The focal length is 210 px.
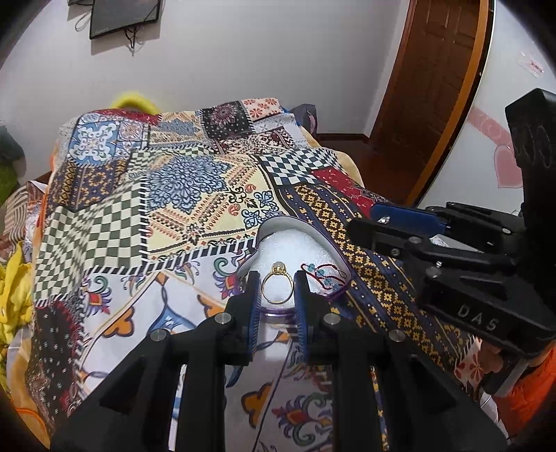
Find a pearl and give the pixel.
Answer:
[278,267]

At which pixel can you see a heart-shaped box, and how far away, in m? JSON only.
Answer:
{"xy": [278, 222], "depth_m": 0.217}

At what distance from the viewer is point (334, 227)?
0.25 m

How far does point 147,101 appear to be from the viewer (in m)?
0.92

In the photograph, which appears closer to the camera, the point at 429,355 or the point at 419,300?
the point at 419,300

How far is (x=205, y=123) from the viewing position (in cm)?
59.4

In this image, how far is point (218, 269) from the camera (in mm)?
202

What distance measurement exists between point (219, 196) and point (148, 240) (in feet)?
0.32

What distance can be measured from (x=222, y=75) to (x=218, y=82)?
5.3cm

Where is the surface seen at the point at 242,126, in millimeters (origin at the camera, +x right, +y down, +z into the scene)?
(-110, -294, 590)

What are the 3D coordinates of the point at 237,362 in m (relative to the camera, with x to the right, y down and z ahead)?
(-0.016, 0.051, 0.066)

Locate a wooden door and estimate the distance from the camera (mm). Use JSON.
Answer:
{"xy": [427, 70], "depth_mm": 1068}

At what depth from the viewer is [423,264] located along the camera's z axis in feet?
0.24

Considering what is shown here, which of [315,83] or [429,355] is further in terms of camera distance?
[315,83]

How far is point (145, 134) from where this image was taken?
1.337 feet

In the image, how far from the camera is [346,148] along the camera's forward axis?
1.84m

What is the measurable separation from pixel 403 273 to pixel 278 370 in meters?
0.17

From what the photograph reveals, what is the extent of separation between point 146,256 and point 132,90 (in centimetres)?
122.7

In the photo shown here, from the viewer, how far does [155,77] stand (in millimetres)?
843

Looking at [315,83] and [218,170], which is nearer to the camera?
[218,170]
